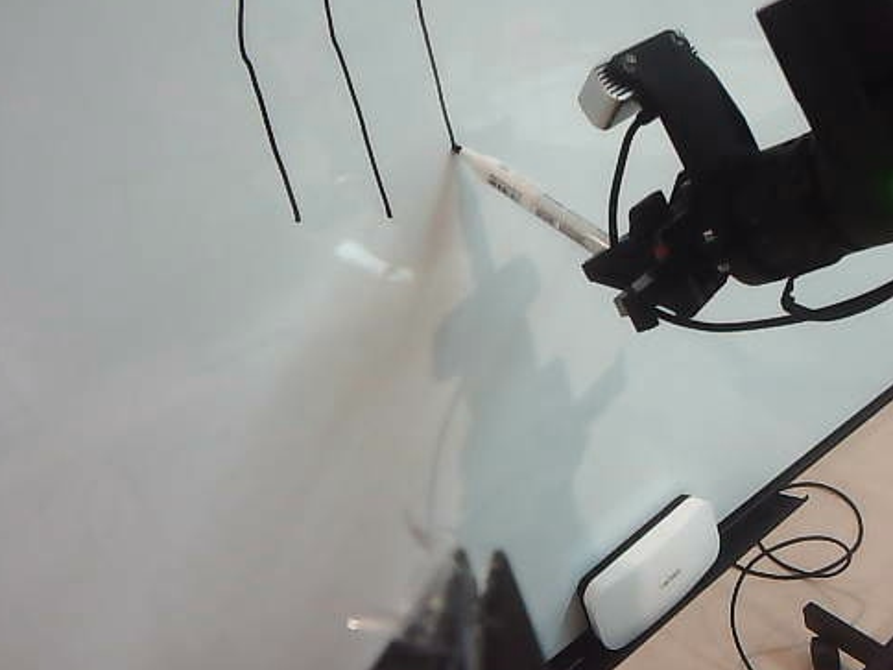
Along the gripper's pointing direction, how far is the fingertip plane from the pen? (Unit: centimeters) Answer in JSON.
=> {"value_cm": 40.3}
is the whiteboard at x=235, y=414 on the gripper's right side
Answer in JSON.
=> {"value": false}
How far must you still advance to be level with the whiteboard? (Unit: centimeters) Answer in JSON.
=> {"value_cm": 28.4}
